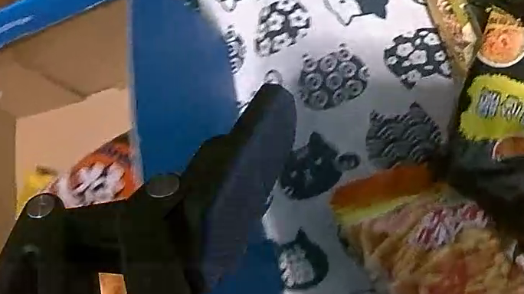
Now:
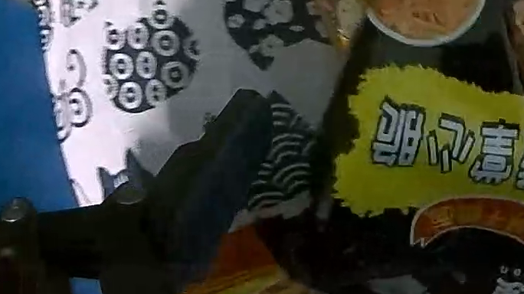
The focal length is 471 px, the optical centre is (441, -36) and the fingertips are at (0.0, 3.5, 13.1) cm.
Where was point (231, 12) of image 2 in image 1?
[389, 55]
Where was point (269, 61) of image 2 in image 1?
[412, 84]
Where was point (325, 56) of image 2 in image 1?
[446, 83]
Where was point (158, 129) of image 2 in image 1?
[337, 119]
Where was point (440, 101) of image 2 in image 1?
[507, 90]
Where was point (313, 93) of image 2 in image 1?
[438, 104]
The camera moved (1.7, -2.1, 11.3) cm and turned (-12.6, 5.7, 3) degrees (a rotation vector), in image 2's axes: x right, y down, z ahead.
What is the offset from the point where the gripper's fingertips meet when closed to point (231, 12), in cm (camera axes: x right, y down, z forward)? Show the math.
In image 1: (389, 55)
Lens distortion: too large to triangulate
Estimated depth ≈ 14.8 cm
Right of the camera ≈ -7.1 cm
Down from the camera ≈ 1.6 cm
Offset = (right, down, depth) - fingertips = (-7.1, 1.6, 14.8) - (0.0, 3.5, 13.1) = (-7.1, -1.9, 1.7) cm
Between the fingers? no
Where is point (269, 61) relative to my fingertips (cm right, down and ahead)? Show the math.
In image 1: (412, 84)
Lens distortion: too large to triangulate
Estimated depth ≈ 14.4 cm
Right of the camera ≈ -5.6 cm
Down from the camera ≈ 3.2 cm
Offset = (right, down, depth) - fingertips = (-5.6, 3.2, 14.4) - (0.0, 3.5, 13.1) = (-5.6, -0.3, 1.3) cm
Between the fingers? no
